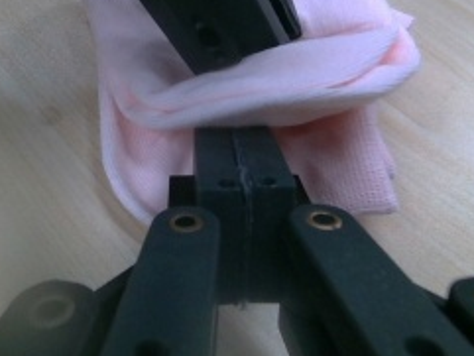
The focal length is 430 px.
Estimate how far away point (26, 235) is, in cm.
10.6
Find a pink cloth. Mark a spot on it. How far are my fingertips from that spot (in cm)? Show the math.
Where the fingertips would meet: pixel (223, 152), depth ~ 11.2 cm
Pink cloth: pixel (301, 87), depth ~ 8.9 cm
Ahead = object depth - fingertip depth = 8.9 - 11.2 = -2.3 cm
Right of the fingertips ~ 1.4 cm
Down from the fingertips ~ -1.5 cm
Distance = sqrt(ahead**2 + right**2 + down**2) = sqrt((-2.3)**2 + 1.4**2 + (-1.5)**2) = 3.1 cm
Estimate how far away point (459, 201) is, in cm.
11.5
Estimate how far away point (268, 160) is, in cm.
7.8
